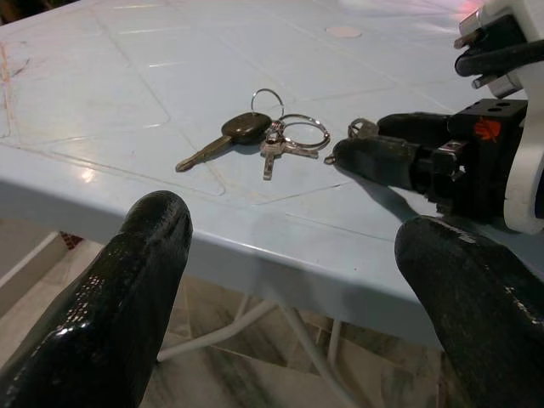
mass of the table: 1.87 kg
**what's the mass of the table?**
1.87 kg

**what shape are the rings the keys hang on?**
they're round, like thin hoops.

**Point <144, 109> is how far from the keys near <255, 135>? Report lengths in inches. Round it.**
4 inches

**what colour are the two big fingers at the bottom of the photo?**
black

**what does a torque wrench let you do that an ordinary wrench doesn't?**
it lets you tighten a bolt to a specific torque.

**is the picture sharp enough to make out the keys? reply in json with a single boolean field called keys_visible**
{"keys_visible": true}

